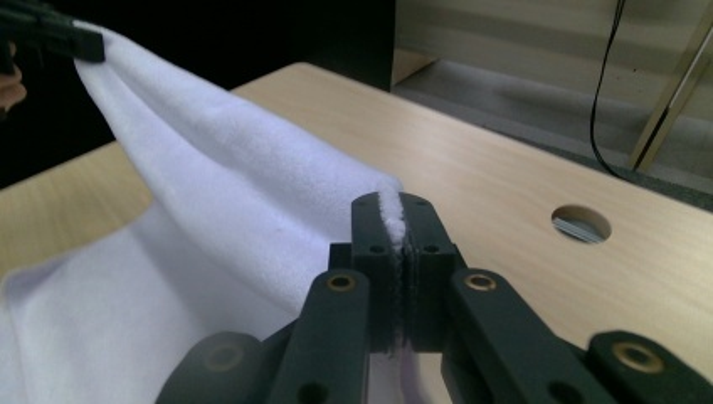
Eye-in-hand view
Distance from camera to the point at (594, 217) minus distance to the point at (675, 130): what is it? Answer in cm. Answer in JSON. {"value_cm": -101.9}
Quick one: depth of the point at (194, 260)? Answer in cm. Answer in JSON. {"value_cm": 35.2}
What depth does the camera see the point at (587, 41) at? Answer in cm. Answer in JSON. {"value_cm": 120.7}
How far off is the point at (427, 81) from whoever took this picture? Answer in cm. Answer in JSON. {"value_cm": 197.8}
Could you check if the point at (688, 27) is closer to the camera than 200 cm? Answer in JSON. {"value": true}
